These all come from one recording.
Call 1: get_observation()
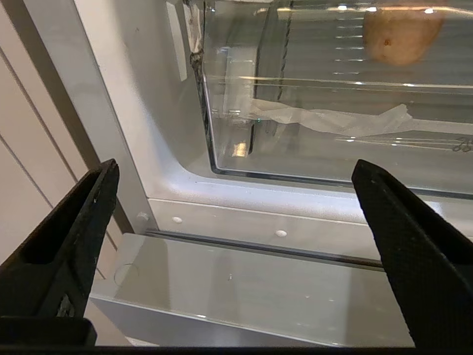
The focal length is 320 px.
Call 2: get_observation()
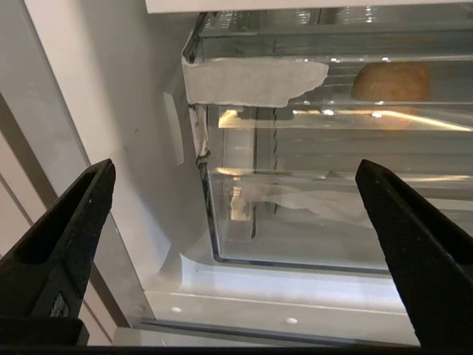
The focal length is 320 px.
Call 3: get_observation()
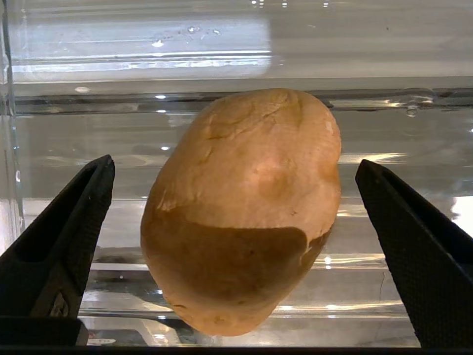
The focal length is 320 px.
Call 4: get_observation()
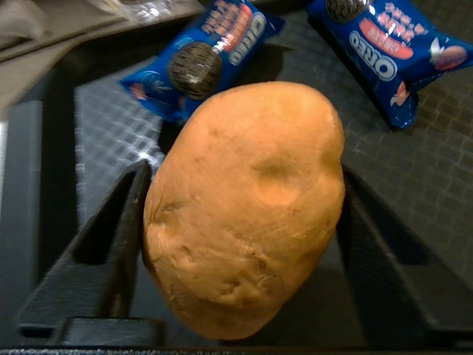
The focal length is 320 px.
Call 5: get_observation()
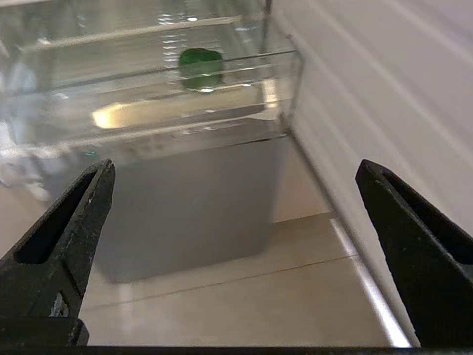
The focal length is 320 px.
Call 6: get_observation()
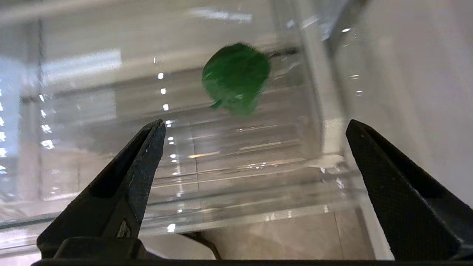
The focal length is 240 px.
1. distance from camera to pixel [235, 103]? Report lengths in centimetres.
26.0 centimetres
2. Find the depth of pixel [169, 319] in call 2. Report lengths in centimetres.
23.3 centimetres
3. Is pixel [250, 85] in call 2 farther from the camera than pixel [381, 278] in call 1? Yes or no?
No
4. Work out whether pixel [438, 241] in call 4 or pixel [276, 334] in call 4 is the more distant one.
Pixel [438, 241] in call 4
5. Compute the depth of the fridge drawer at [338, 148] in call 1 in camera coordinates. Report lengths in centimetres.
24.3 centimetres
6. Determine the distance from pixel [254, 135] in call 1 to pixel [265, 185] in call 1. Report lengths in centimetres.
4.2 centimetres
